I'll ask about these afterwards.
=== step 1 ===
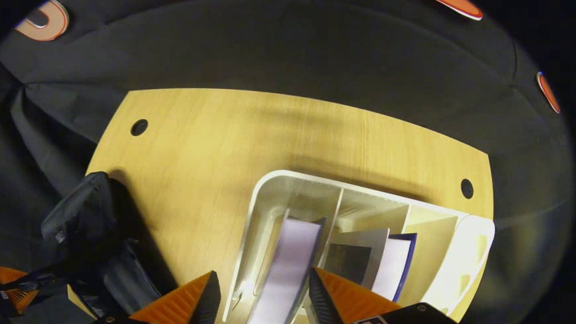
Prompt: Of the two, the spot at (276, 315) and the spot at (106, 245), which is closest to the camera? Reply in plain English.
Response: Of the spot at (276, 315) and the spot at (106, 245), the camera is closer to the spot at (276, 315).

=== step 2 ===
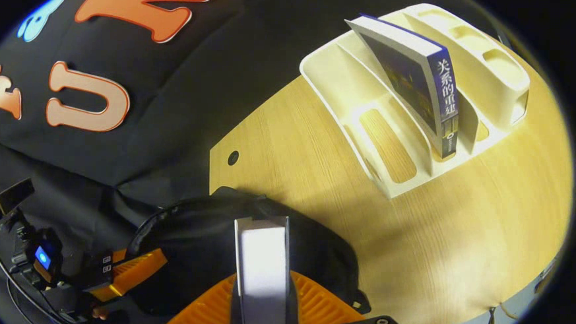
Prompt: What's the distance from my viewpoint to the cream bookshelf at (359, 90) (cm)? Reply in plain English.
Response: The distance between the lens and the cream bookshelf at (359, 90) is 37.6 cm.

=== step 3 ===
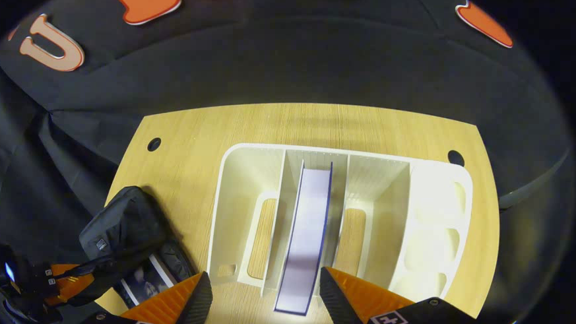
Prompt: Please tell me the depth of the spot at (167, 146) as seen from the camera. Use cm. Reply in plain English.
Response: From where the picture was taken, the spot at (167, 146) is about 54.5 cm away.

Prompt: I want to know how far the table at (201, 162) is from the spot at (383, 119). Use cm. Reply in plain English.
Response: Measured in 3D, the distance from the table at (201, 162) to the spot at (383, 119) is 46.6 cm.

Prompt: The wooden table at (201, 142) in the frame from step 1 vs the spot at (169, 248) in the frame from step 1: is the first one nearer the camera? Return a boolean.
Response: false

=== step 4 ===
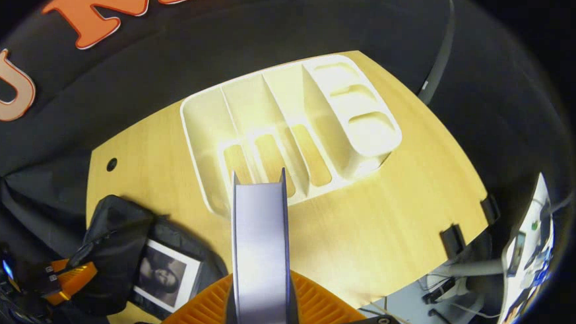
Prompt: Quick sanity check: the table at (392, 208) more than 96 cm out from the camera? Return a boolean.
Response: false

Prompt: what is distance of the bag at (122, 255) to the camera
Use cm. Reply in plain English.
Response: The distance from the camera to the bag at (122, 255) is 27.8 cm.

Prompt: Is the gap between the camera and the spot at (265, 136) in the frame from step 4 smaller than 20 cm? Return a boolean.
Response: false

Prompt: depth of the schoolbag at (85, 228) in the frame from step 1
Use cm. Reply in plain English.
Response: Seen from the camera, the schoolbag at (85, 228) in the frame from step 1 lies at a depth of 25.7 cm.

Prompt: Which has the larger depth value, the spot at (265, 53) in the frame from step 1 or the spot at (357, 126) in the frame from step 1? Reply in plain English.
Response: Checking the spot at (265, 53) in the frame from step 1 against the spot at (357, 126) in the frame from step 1, the farther from the camera turns out to be the spot at (357, 126) in the frame from step 1.

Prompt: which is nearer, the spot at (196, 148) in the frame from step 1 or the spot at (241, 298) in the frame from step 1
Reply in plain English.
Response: Of the two, the spot at (196, 148) in the frame from step 1 and the spot at (241, 298) in the frame from step 1, the one nearest the camera is the spot at (241, 298) in the frame from step 1.

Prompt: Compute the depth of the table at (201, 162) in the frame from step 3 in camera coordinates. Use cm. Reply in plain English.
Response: From the lens, the table at (201, 162) in the frame from step 3 is about 49.6 cm away.

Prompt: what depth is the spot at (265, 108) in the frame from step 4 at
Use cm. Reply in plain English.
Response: The distance between the lens and the spot at (265, 108) in the frame from step 4 is 44.2 cm.

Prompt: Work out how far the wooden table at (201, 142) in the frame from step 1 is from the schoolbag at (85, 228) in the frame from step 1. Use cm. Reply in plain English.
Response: The segment joining the wooden table at (201, 142) in the frame from step 1 and the schoolbag at (85, 228) in the frame from step 1 has a length of 33.3 cm.

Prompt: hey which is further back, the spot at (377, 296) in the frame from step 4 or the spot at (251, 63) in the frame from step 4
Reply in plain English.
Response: Comparing how far the spot at (377, 296) in the frame from step 4 and the spot at (251, 63) in the frame from step 4 are from the camera, the farther is the spot at (251, 63) in the frame from step 4.

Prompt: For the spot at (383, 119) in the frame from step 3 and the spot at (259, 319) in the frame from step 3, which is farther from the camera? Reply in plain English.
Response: Depth comparison of the spot at (383, 119) in the frame from step 3 and the spot at (259, 319) in the frame from step 3: the farther is the spot at (383, 119) in the frame from step 3.

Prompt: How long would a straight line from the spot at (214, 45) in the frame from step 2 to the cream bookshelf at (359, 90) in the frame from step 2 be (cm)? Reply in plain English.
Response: The vector from the spot at (214, 45) in the frame from step 2 to the cream bookshelf at (359, 90) in the frame from step 2 has a length of 34.9 cm.

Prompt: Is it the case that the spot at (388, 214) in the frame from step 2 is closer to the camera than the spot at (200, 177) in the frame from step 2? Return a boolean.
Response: true

